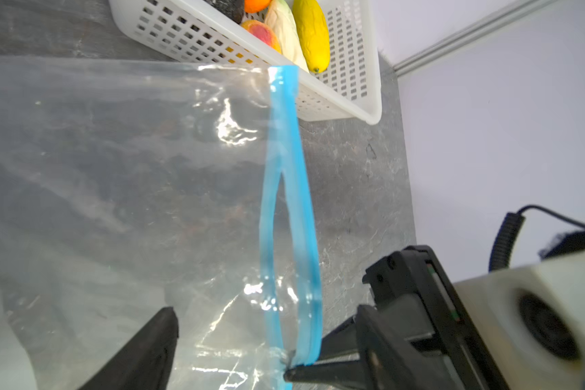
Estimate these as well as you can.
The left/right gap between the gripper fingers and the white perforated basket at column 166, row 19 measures 7.3 cm left.
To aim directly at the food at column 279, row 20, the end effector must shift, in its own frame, up.
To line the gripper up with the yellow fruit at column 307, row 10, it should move 7.5 cm right and 16.1 cm up.
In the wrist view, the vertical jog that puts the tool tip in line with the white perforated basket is 11.9 cm up.
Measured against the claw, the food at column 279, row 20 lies right.
